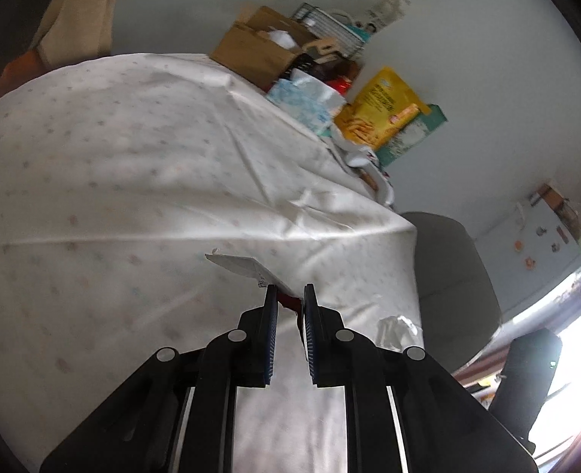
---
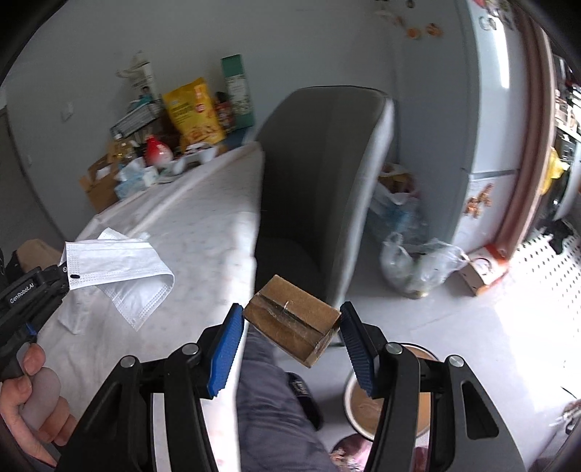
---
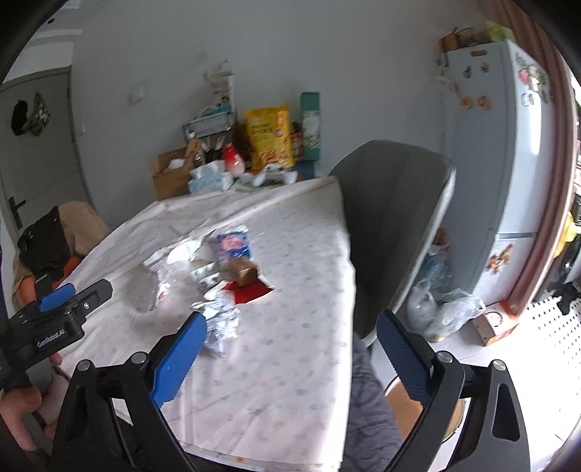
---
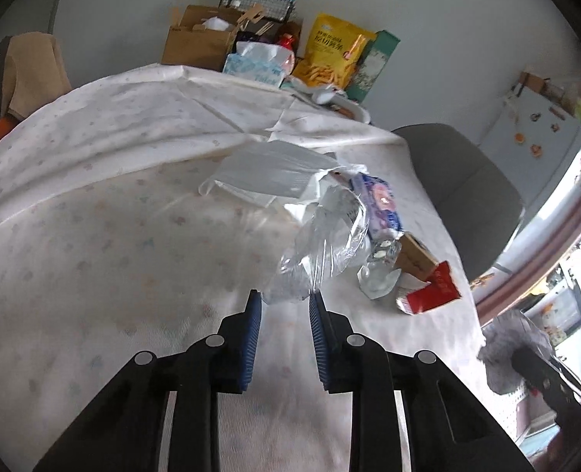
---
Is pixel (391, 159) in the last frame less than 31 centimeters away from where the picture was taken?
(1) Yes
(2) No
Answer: (2)
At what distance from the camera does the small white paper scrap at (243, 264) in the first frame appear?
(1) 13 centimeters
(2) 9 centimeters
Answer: (1)
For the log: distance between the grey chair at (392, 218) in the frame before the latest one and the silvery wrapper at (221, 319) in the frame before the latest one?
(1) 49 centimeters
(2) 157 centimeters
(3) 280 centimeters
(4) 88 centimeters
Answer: (1)
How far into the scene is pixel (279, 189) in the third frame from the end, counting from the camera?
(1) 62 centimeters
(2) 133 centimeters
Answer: (1)
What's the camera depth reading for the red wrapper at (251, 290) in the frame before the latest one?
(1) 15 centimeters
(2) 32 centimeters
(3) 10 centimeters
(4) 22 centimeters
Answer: (2)
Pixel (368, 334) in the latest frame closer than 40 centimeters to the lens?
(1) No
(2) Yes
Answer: (2)
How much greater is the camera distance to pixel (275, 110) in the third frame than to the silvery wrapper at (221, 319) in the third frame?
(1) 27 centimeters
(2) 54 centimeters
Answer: (2)
